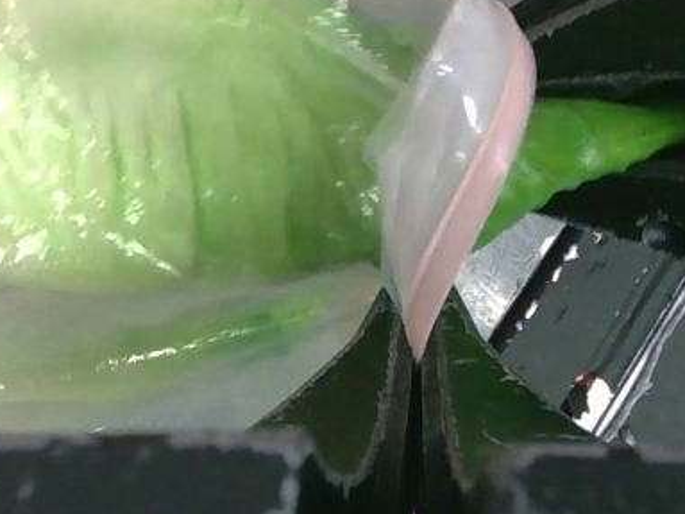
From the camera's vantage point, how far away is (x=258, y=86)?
0.163 metres

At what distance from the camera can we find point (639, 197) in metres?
0.132

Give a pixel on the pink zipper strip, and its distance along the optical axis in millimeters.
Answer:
[446,233], 121 millimeters

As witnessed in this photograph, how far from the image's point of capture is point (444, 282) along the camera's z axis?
12.3 cm

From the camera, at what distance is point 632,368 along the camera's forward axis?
1.172 ft

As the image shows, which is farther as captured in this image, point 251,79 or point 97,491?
point 251,79

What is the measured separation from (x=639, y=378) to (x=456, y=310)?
270 mm

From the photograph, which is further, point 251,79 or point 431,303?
point 251,79

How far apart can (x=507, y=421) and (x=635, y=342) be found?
304 millimetres

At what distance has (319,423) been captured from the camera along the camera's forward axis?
0.083m

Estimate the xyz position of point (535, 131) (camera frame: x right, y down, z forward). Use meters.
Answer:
(0.033, -0.021, 0.128)

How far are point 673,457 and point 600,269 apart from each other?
34.0 centimetres

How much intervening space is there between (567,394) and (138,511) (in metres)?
0.340

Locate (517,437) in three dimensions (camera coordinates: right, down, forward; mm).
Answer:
(17, 18, 76)

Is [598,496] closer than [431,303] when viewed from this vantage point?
Yes

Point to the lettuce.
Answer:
[52, 117]

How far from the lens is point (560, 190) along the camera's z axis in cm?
14.5

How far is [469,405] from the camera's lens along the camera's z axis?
0.086 m

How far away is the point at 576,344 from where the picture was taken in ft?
1.155
